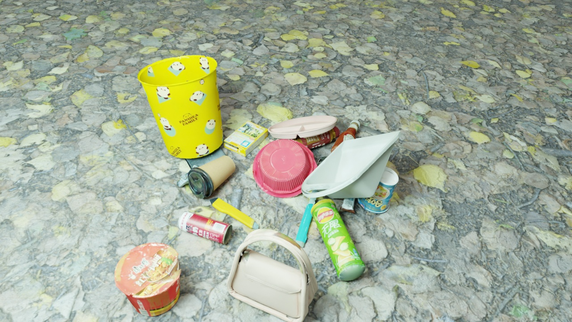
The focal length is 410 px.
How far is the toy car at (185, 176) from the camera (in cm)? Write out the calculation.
Opposite edges: (195, 166), (182, 187)
Physical size ≈ 7.2 cm
Size in pixels = sqrt((195 - 182)^2 + (187 - 166)^2) = 25 px
Depth = focal length * physical size / size in pixels = 410 * 7.2 / 25 = 118.1 cm
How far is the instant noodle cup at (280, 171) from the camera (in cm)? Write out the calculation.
Opposite edges: (252, 166), (317, 166)
Physical size ≈ 18.9 cm
Size in pixels = 317 - 252 = 65 px
Depth = focal length * physical size / size in pixels = 410 * 18.9 / 65 = 119.2 cm
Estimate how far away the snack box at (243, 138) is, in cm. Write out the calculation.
Opposite edges: (231, 151), (260, 125)
Physical size ≈ 12.7 cm
Size in pixels = sqrt((260 - 231)^2 + (151 - 125)^2) = 39 px
Depth = focal length * physical size / size in pixels = 410 * 12.7 / 39 = 133.5 cm
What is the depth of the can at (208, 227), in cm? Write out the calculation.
Opposite edges: (178, 219), (230, 235)
Physical size ≈ 14.1 cm
Size in pixels = sqrt((230 - 178)^2 + (235 - 219)^2) = 54 px
Depth = focal length * physical size / size in pixels = 410 * 14.1 / 54 = 107.1 cm
